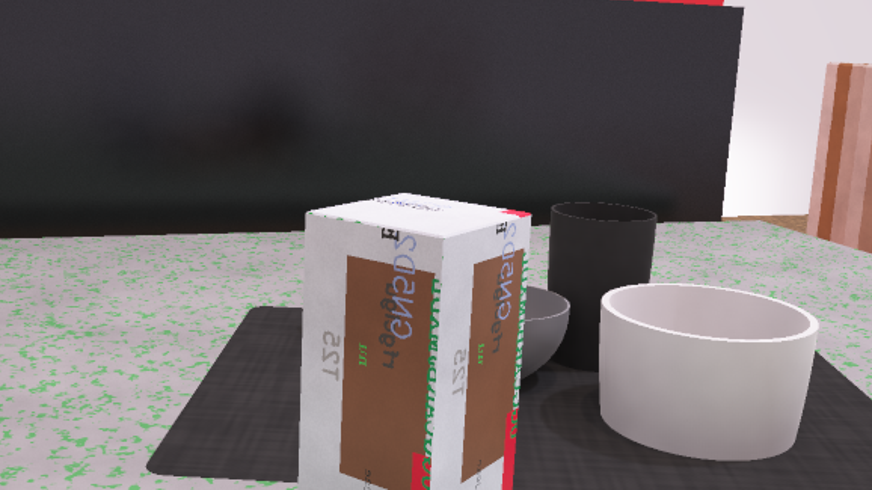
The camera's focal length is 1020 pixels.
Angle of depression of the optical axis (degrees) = 12
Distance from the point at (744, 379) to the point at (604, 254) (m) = 0.137
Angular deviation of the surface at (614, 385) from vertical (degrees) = 5
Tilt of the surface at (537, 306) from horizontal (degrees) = 81
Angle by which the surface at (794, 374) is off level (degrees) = 87
